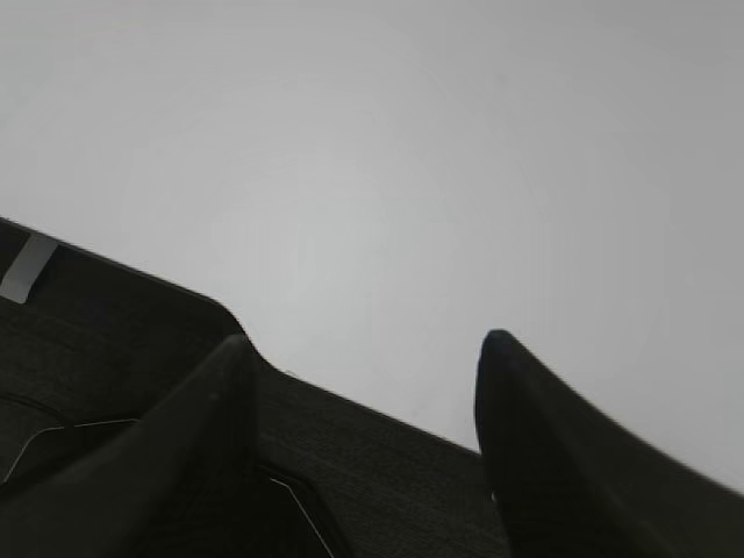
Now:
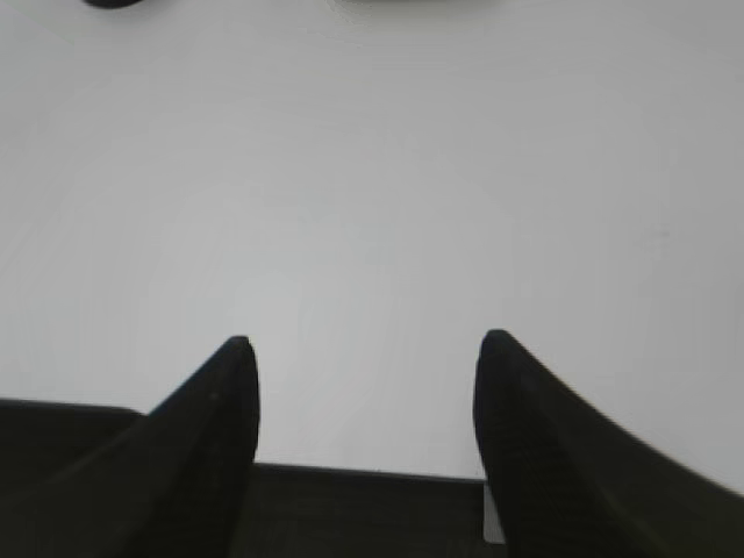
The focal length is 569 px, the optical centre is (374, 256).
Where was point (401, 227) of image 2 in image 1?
[527, 196]
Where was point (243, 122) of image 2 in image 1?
[388, 37]
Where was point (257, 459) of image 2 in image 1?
[323, 389]
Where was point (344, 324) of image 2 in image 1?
[441, 282]
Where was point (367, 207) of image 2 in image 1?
[496, 165]
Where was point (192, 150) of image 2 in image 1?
[329, 55]
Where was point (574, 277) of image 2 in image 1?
[703, 303]
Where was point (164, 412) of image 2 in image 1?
on the gripper
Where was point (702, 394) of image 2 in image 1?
out of view
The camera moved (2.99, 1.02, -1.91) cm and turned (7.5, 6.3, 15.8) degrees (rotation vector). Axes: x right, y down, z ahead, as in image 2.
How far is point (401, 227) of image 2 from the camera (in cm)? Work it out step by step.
Match in image 1: (527, 196)
Lens distortion: small
With the camera's turn undone = (527, 196) rotated by (-7.5, -6.3, -15.8) degrees = (450, 241)
Disparity in x = 450 - 401 = 49 px
Pixels from centre = 450 - 374 = 76 px
Depth = (focal length × move right - pixels from centre × move ahead) / disparity = (569 × 2.99 - 76 × (-1.91)) / 49 = (1701.31 - (-145.16)) / 49 = 1846.47 / 49 = 37.7 cm
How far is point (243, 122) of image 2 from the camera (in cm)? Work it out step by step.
Match in image 1: (388, 37)
Lens distortion: small
With the camera's turn undone = (388, 37) rotated by (-7.5, -6.3, -15.8) degrees = (278, 129)
Disparity in x = 278 - 243 = 35 px
Pixels from centre = 278 - 374 = -96 px
Depth = (focal length × move right - pixels from centre × move ahead) / disparity = (569 × 2.99 - (-96) × (-1.91)) / 35 = (1701.31 - 183.36) / 35 = 1517.95 / 35 = 43.4 cm
